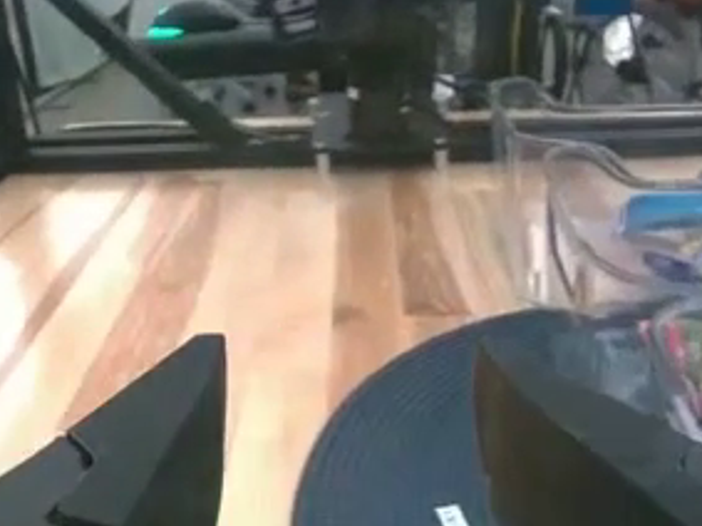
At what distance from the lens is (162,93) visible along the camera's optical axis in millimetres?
741

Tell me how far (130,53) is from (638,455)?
0.721 meters

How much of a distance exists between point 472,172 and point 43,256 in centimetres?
37.6

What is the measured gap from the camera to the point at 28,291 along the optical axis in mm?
527

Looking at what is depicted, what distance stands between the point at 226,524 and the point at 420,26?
493mm

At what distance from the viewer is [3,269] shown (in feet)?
1.842

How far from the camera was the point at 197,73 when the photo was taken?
3.602 feet

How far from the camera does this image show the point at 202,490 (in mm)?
86

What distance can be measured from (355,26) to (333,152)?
0.198 metres

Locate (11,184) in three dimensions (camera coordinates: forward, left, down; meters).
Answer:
(0.731, 0.321, -0.074)

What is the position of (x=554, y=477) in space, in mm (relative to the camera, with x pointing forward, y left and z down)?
(85, -20, 22)

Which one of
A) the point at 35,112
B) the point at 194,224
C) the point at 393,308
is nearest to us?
the point at 393,308

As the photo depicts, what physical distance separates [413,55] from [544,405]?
66.8 centimetres

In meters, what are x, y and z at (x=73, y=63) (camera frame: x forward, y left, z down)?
(0.836, 0.300, -0.215)

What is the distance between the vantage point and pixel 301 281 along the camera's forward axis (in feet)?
1.765

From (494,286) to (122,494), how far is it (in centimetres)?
47.5

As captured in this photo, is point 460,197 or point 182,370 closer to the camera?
point 182,370

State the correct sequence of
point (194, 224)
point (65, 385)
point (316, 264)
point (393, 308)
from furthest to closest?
point (194, 224) > point (316, 264) > point (393, 308) > point (65, 385)

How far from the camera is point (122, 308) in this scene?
1.654 feet

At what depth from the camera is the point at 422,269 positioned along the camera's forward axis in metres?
0.551

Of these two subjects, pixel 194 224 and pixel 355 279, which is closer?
pixel 355 279

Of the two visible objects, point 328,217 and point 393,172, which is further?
point 393,172

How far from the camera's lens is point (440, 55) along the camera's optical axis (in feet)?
2.420
